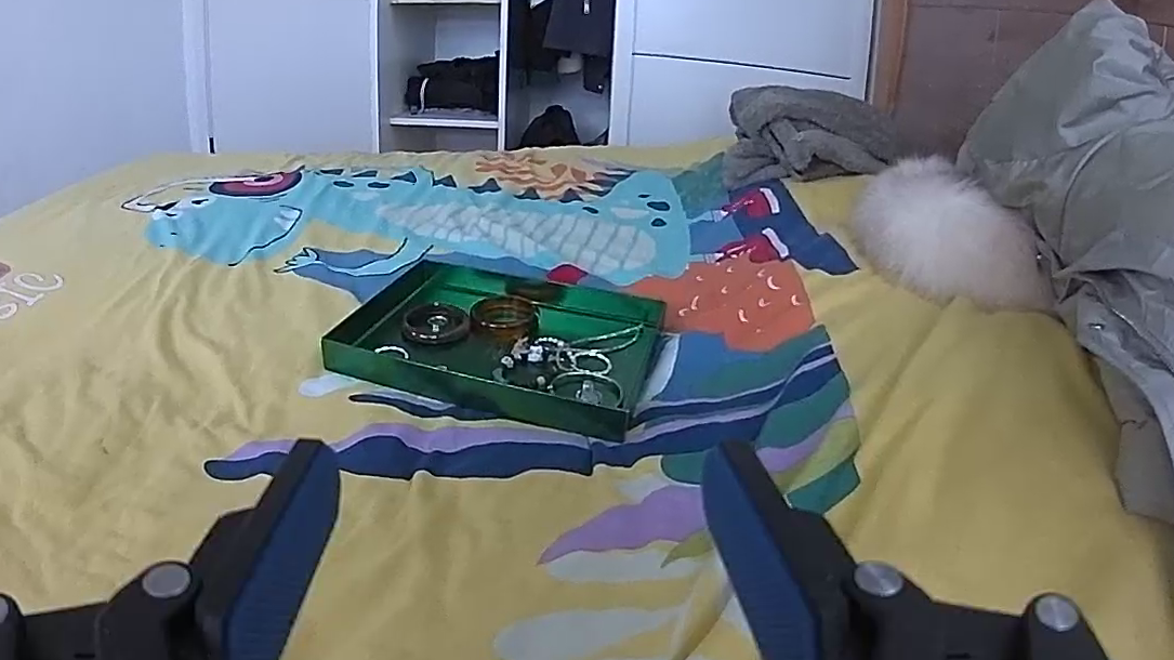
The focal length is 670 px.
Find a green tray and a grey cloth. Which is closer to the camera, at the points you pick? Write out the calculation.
Green tray: pixel (570, 314), depth ≈ 75.1 cm
Grey cloth: pixel (804, 133), depth ≈ 98.4 cm
Compare the depths: 75.1 < 98.4
Closer to the camera: green tray
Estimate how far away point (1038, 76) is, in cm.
43.1
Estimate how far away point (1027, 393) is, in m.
0.359
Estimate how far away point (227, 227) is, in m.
0.989
